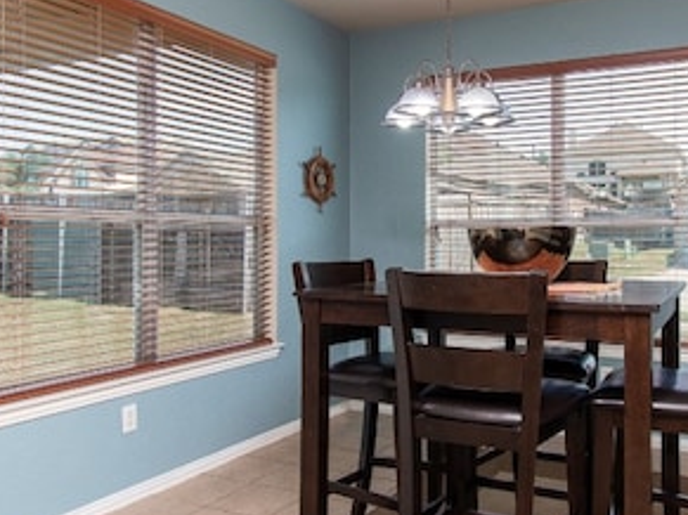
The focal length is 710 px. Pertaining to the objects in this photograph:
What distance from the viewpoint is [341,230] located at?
474cm

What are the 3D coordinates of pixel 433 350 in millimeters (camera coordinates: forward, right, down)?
(1687, 219, 221)

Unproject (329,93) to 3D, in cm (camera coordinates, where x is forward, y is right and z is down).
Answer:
(459, -8, -106)

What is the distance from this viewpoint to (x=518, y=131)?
4248 mm

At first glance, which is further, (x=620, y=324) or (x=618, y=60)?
(x=618, y=60)

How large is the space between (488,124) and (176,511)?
2.04 m

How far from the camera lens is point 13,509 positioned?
2.70 meters

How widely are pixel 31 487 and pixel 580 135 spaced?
326 cm

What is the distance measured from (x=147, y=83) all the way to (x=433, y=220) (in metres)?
1.98

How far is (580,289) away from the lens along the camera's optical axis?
1988 millimetres

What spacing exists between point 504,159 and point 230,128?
5.43ft

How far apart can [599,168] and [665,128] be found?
41 cm

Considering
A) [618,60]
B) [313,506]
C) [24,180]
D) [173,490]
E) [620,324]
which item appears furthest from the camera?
[618,60]

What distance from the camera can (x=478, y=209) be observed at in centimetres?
437

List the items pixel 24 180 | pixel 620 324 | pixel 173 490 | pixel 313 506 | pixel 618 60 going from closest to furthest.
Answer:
1. pixel 620 324
2. pixel 313 506
3. pixel 24 180
4. pixel 173 490
5. pixel 618 60

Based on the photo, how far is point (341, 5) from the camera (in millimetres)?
4213

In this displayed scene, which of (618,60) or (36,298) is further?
(618,60)

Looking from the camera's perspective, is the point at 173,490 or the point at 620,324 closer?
the point at 620,324

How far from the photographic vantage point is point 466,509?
212 centimetres

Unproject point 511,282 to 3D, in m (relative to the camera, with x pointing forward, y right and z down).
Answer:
(1.54, 0.37, 0.05)

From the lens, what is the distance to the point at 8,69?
8.94 ft

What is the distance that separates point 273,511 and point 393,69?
2.88 metres

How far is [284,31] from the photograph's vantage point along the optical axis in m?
4.14
